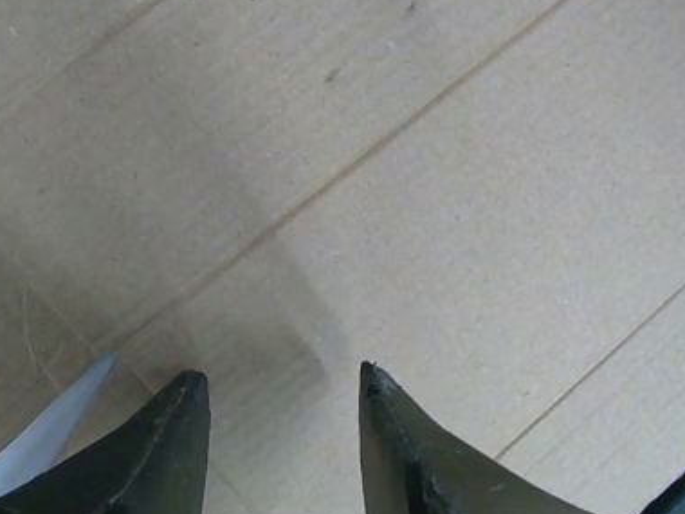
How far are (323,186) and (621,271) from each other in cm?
9.1

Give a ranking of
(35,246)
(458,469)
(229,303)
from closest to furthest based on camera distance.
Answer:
(458,469), (35,246), (229,303)

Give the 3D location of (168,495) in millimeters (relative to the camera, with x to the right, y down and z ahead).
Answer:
(-24, 33, 93)

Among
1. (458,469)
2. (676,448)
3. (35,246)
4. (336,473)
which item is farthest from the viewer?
(676,448)

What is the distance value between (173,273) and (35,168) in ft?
0.11

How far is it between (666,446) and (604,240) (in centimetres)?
7.5

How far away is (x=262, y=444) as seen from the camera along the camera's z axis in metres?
0.16

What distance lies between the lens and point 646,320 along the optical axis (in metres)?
0.20

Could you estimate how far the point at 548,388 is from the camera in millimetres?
193

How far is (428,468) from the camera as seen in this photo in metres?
0.09

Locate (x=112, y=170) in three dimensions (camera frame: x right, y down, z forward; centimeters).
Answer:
(-4.3, -1.6, 13.0)

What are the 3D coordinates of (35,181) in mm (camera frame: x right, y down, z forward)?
(-56, -14, 124)

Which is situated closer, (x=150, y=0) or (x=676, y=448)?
(x=150, y=0)

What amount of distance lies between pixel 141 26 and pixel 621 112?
4.71 inches

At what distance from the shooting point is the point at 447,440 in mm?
102

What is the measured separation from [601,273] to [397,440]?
0.11 m

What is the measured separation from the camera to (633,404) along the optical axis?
0.688ft

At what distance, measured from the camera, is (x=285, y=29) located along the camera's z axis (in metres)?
0.14

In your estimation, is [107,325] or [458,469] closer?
[458,469]

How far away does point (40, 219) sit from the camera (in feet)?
0.41

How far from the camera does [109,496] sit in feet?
0.25

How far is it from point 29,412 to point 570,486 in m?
0.15

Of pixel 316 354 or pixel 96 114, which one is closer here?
pixel 96 114
